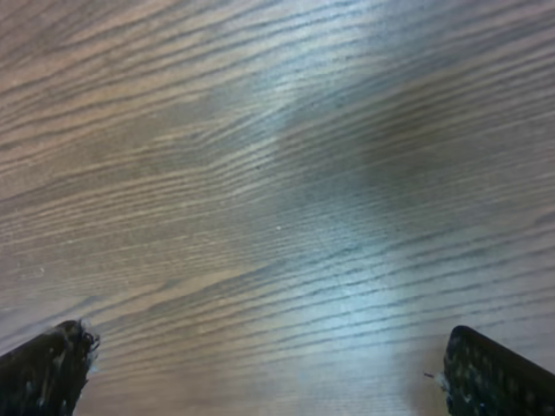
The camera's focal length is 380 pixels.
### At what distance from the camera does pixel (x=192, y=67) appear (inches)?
It's 7.9 inches away.

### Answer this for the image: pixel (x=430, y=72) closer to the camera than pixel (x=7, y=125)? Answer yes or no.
yes

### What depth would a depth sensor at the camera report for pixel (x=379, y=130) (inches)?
It's roughly 7.6 inches from the lens.

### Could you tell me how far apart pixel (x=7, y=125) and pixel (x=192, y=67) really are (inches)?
Around 5.5 inches.

